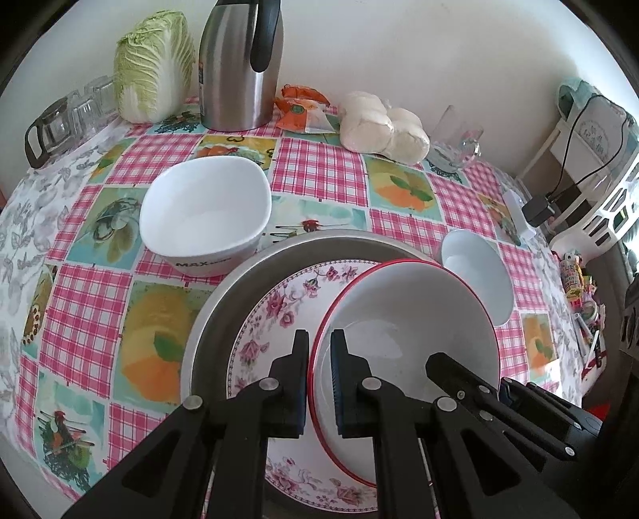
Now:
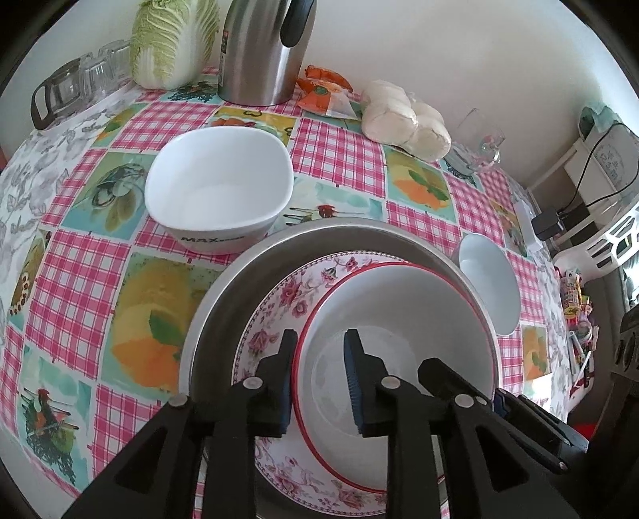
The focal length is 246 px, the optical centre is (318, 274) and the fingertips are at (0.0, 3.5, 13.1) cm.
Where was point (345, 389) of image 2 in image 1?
[331, 390]
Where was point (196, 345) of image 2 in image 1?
[193, 359]
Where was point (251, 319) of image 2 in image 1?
[240, 332]
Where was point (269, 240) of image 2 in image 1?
[255, 258]
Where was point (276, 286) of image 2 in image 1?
[261, 300]
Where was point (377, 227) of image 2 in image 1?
[359, 236]
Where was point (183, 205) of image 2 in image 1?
[174, 234]
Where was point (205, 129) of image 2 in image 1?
[190, 161]
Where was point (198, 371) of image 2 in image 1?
[196, 382]
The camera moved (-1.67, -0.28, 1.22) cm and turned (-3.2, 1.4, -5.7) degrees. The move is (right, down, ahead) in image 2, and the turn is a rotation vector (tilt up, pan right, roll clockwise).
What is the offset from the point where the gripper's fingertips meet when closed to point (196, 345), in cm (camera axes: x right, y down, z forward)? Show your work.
Match in image 1: (193, 359)
Lens distortion: too large to triangulate
Depth by eye ≈ 11.5 cm
Right of the camera ≈ -6.5 cm
Down from the camera ≈ 3.8 cm
Offset = (right, down, depth) - fingertips = (-6.5, 3.8, 11.5) - (0.0, 3.5, 13.1) = (-6.5, 0.3, -1.6) cm
Is that point where the fingertips would close? no
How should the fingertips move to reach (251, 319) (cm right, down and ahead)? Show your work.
Match in image 1: (240, 332)
Lens distortion: too large to triangulate
Depth by eye ≈ 12.9 cm
Right of the camera ≈ -3.6 cm
Down from the camera ≈ 2.5 cm
Offset = (right, down, depth) - fingertips = (-3.6, 2.5, 12.9) - (0.0, 3.5, 13.1) = (-3.6, -1.0, -0.2) cm
Is that point where the fingertips would close? maybe
